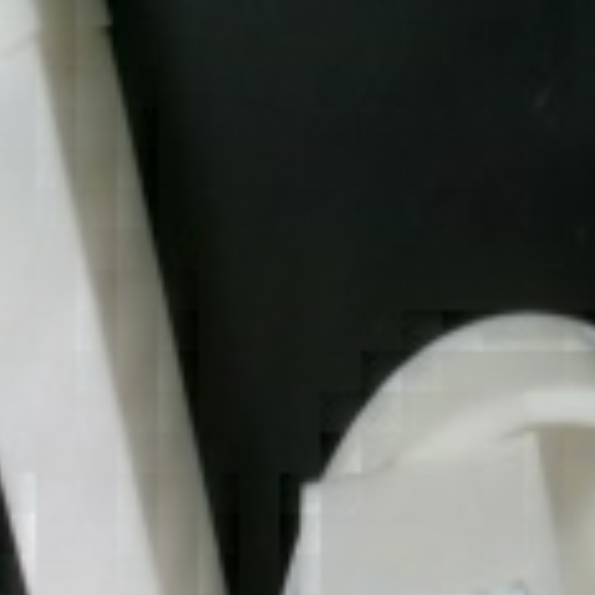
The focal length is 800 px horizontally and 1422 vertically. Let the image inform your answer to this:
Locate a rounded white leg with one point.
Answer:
(556, 511)

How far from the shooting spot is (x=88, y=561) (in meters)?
0.13

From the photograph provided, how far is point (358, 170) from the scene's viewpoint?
0.15 m

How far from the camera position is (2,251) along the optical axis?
124mm

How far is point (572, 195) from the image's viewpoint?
0.14 metres

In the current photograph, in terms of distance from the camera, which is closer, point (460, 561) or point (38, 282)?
point (460, 561)

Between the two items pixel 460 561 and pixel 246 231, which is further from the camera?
pixel 246 231

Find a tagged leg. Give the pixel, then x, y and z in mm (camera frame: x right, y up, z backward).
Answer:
(506, 587), at (26, -20, -98)

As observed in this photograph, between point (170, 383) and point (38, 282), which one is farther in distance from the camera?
point (170, 383)

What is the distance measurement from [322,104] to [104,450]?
0.05 meters

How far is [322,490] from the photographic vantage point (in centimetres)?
11.9

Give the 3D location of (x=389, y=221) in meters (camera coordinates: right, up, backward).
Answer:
(0.017, 0.008, -0.147)

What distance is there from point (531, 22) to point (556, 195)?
0.059 ft

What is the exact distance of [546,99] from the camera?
14.2cm

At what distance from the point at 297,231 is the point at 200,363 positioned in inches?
0.93

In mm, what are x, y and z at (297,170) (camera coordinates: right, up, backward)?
(0, 13, -148)

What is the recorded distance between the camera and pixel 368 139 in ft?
0.48

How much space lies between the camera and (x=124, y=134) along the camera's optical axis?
14.8 cm

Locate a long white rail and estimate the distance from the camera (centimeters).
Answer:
[58,333], 12.4 centimeters
